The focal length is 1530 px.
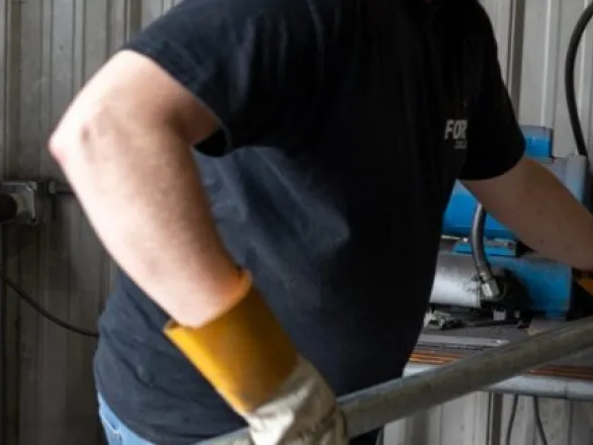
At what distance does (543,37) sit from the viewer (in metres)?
2.67

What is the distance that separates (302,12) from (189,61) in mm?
145

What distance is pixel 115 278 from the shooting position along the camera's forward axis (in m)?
2.96

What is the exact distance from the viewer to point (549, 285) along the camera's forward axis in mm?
2372

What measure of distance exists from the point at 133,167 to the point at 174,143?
0.12 ft

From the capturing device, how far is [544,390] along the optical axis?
7.14ft

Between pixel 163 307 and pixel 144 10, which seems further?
pixel 144 10

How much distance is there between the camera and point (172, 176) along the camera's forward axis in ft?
3.71

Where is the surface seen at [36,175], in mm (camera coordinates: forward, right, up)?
(2966, -503, 91)

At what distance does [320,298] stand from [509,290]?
0.98 metres

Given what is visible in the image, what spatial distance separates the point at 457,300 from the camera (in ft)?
7.83

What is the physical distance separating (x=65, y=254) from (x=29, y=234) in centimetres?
8

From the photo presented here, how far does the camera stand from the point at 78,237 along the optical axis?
3.00 m

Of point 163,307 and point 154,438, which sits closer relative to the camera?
point 163,307

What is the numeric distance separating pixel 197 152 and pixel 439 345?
1.02m

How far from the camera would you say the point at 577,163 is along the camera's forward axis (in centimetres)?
251

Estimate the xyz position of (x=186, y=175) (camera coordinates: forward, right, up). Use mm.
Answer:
(1141, -82, 35)

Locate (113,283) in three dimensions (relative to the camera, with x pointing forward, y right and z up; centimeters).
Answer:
(299, -36, -12)

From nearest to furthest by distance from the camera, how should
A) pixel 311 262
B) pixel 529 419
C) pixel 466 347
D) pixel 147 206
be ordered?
1. pixel 147 206
2. pixel 311 262
3. pixel 466 347
4. pixel 529 419

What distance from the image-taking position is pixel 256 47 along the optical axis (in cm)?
118

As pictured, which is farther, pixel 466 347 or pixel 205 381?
pixel 466 347

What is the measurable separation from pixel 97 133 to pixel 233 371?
0.21 meters

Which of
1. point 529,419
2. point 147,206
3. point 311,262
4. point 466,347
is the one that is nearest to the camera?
point 147,206
